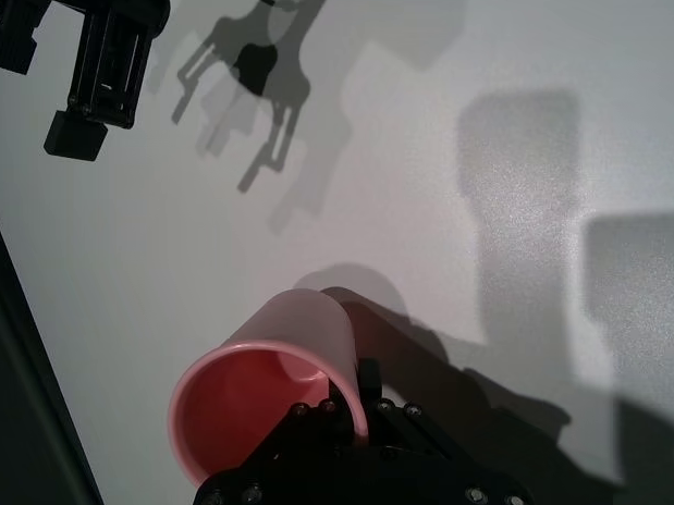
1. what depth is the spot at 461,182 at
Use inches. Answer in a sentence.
Looking through the camera, the spot at 461,182 is about 8.2 inches away.
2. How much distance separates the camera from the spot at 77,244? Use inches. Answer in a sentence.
The camera is separated from the spot at 77,244 by 14.7 inches.
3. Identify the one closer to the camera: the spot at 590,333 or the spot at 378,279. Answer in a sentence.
Of the spot at 590,333 and the spot at 378,279, the lower depth value goes to the spot at 590,333.
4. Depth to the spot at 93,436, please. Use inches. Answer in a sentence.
Looking through the camera, the spot at 93,436 is about 14.6 inches away.
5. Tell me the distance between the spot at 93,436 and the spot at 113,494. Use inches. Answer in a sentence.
The actual distance between the spot at 93,436 and the spot at 113,494 is close to 2.0 inches.
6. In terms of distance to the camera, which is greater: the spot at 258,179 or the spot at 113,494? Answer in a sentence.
Comparing the spot at 258,179 with the spot at 113,494, the object at greater depth is the spot at 113,494.
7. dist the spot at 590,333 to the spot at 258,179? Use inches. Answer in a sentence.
The spot at 258,179 lies at a distance from the spot at 590,333 of about 7.8 inches.
